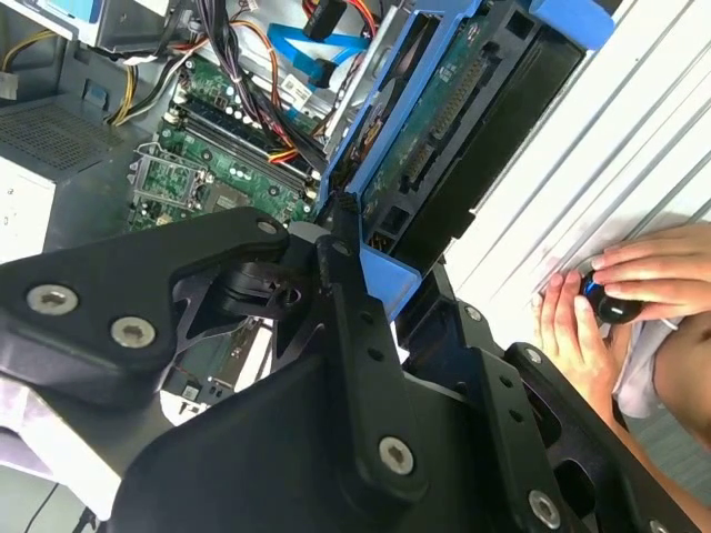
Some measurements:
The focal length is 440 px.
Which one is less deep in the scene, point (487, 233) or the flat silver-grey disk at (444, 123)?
Going with the flat silver-grey disk at (444, 123).
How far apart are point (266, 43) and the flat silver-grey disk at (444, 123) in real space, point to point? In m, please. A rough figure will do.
Roughly 0.33 m.
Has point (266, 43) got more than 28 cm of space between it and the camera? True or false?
True.
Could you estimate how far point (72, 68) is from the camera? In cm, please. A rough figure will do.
Maybe 42 cm.
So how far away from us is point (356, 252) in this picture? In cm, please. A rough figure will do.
About 12 cm.
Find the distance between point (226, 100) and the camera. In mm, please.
Somewhere near 409 mm.
